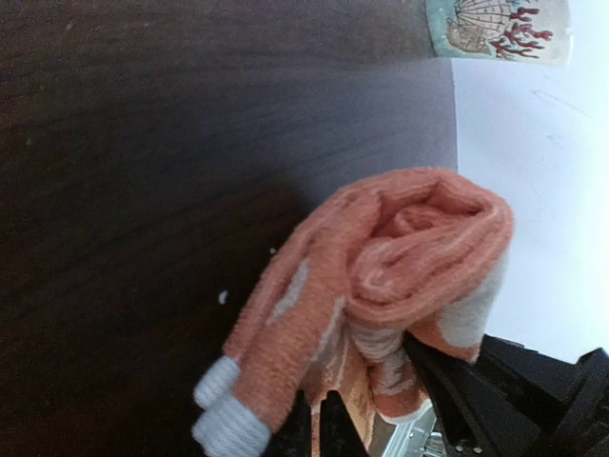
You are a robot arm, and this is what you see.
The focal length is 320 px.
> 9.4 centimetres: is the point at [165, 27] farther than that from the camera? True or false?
false
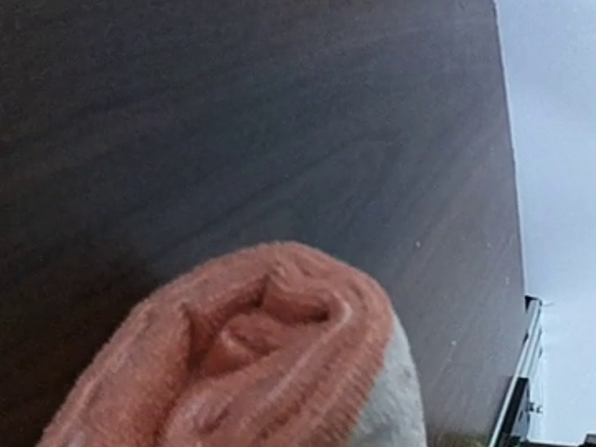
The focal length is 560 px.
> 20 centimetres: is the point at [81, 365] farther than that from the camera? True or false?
false
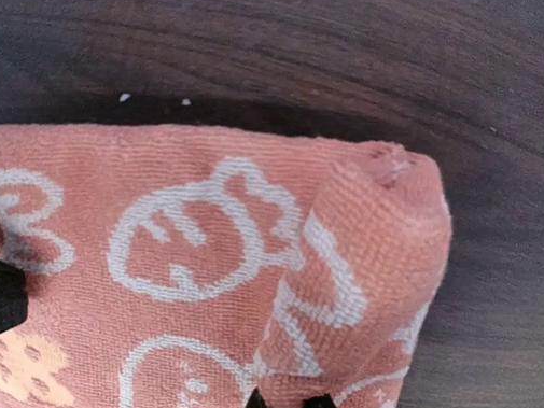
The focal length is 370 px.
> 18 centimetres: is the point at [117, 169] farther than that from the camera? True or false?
false
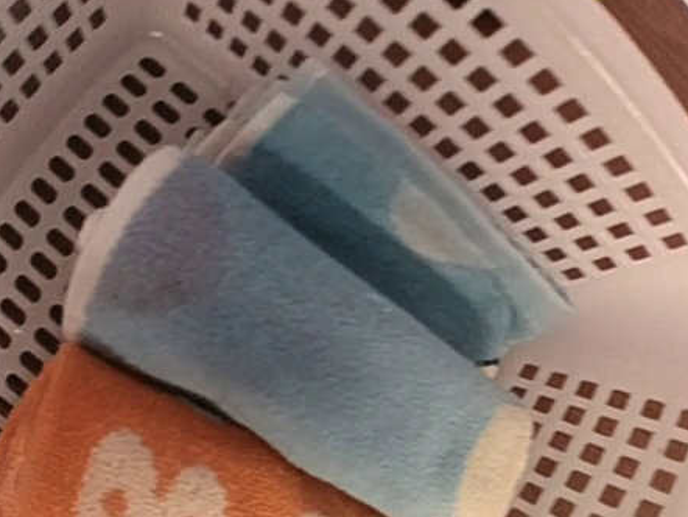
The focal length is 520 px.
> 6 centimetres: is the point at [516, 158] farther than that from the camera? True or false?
true
